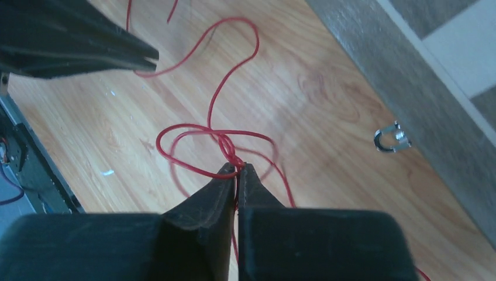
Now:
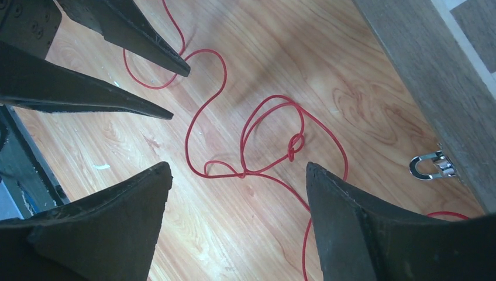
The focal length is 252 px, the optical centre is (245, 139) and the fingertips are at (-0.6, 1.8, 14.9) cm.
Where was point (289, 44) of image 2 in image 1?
[253, 37]
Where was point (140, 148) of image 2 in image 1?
[137, 151]
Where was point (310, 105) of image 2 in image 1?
[278, 92]
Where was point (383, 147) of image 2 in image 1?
[347, 124]
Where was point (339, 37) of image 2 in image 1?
[297, 25]
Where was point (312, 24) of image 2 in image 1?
[272, 16]
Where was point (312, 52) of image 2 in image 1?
[274, 42]
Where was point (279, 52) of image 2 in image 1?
[246, 47]
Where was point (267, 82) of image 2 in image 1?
[237, 74]
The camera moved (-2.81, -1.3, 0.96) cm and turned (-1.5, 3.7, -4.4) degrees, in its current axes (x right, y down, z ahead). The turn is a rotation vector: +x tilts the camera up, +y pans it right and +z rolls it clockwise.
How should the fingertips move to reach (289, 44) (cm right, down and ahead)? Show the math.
Match in image 1: (253, 37)
Lens distortion: small
With the camera's turn undone = (253, 37) rotated by (1.5, -3.7, 4.4) degrees = (245, 30)
Shift in x = 245 - 289 = -44 px
Pixels from centre = 245 - 245 = 0 px
Depth = (focal length * move right - pixels from centre * move ahead) / shift = (252 * (-2.81) - 0 * 0.96) / (-44) = (-708.12 - 0) / (-44) = -708.12 / (-44) = 16.1 cm
Right of the camera = (x - centre x) * depth / focal length = (289 - 245) * 16.1 / 252 = 2.8 cm
Down from the camera = (y - centre y) * depth / focal length = (44 - 139) * 16.1 / 252 = -6.1 cm
Offset = (right, down, depth) - fingertips = (2.8, -6.1, 16.1) - (-0.6, 1.8, 14.9) = (3.4, -7.9, 1.2) cm
Is that point where the fingertips would close? no
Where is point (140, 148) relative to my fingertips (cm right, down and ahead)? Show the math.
Match in image 1: (137, 151)
Lens distortion: small
With the camera's turn undone = (137, 151) rotated by (1.5, -3.7, 4.4) degrees = (117, 135)
Shift in x = 117 - 140 = -23 px
Pixels from centre = 117 - 245 = -128 px
Depth = (focal length * move right - pixels from centre * move ahead) / shift = (252 * (-2.81) - (-128) * 0.96) / (-23) = (-708.12 - (-122.88)) / (-23) = -585.24 / (-23) = 25.4 cm
Right of the camera = (x - centre x) * depth / focal length = (140 - 245) * 25.4 / 252 = -10.6 cm
Down from the camera = (y - centre y) * depth / focal length = (148 - 139) * 25.4 / 252 = 0.9 cm
Offset = (right, down, depth) - fingertips = (-10.6, 0.9, 25.4) - (-0.6, 1.8, 14.9) = (-10.0, -0.9, 10.5) cm
Is that point where the fingertips would close? no
